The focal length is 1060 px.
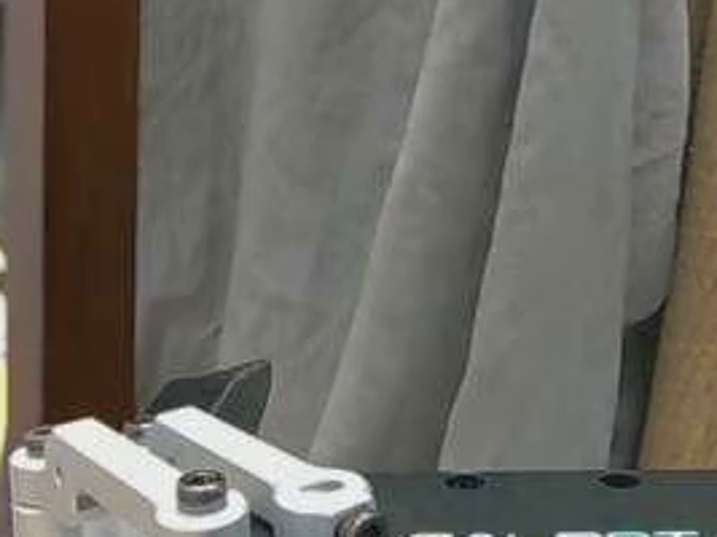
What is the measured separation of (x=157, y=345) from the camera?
1.234ft

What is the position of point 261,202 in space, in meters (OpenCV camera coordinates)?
(-0.029, -0.021, 0.330)

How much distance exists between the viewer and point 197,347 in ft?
1.207

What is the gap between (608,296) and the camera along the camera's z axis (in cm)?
23.6

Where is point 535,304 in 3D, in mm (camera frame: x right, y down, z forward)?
(40, 8, 236)

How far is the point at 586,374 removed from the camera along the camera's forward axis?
23.7 cm

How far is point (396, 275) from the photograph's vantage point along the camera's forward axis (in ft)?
0.904

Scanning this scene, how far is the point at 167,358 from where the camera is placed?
0.375 metres

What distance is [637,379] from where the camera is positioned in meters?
0.251

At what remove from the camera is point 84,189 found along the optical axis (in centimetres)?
35.7

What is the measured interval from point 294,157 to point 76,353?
0.107 meters

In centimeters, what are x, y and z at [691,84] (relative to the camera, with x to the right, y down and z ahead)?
(7.8, -4.3, 24.0)

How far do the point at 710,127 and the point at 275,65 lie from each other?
14.1 centimetres

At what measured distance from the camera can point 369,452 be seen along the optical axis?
29.7 centimetres
